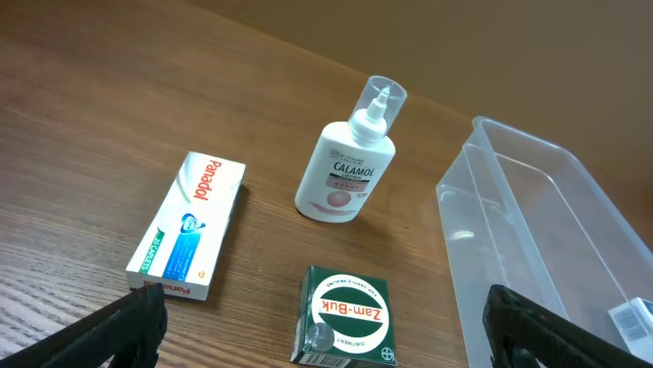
For this photo, is the white Calamol bottle or the green Zam-Buk box at (346,316) closer to the camera?
The green Zam-Buk box is the nearer one.
What would you say the width of the white Calamol bottle is? Measure in centimeters.
It measures about 6.1 cm.
I'd like the distance from the camera to the white Panadol box at (189,225). Measure in centimeters.
I'd estimate 23.4 cm.
